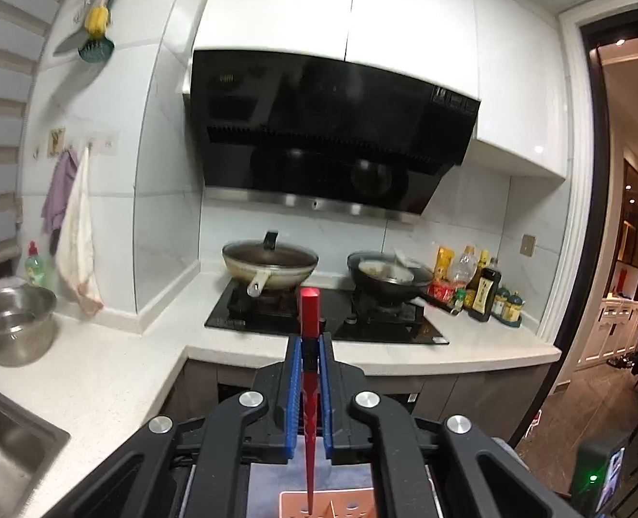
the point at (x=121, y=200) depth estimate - 583 millimeters
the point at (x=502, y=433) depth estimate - 933 millimeters
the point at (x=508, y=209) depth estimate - 1285 millimeters
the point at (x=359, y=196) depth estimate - 1131 millimeters
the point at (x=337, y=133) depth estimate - 844 millimeters
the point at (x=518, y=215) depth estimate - 1208 millimeters
